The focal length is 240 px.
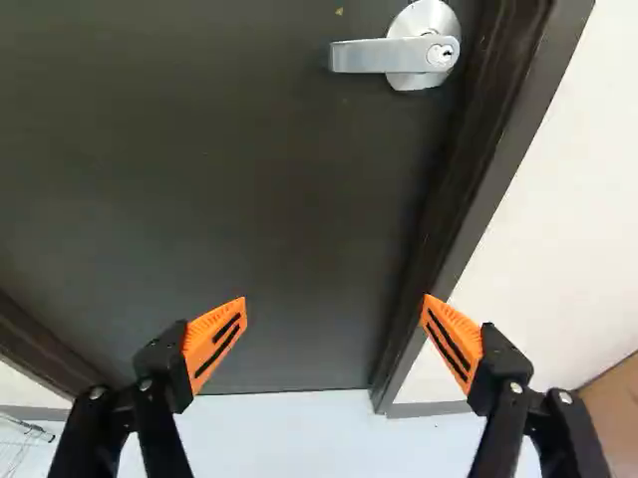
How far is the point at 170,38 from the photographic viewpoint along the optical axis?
256 mm

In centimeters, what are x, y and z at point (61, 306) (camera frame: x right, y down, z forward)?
(-60.7, 13.2, 52.6)

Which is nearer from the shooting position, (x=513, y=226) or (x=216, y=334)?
(x=216, y=334)

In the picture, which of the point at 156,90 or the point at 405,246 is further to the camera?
the point at 405,246

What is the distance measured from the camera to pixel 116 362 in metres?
0.676

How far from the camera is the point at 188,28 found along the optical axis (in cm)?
25.1

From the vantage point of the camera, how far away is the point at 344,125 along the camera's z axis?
318 mm

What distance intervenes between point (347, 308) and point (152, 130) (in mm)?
487

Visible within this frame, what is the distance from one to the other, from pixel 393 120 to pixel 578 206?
34.0 cm

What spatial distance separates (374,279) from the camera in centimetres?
51.4

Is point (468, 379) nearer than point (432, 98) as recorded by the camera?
Yes

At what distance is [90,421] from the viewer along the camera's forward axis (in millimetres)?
88

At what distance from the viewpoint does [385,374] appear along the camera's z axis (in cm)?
69.2

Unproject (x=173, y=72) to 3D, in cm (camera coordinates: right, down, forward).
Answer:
(-18.1, -20.7, 27.5)

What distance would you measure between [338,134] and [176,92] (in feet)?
0.674

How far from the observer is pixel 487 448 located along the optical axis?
8.2 centimetres

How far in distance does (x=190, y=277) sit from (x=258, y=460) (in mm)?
628
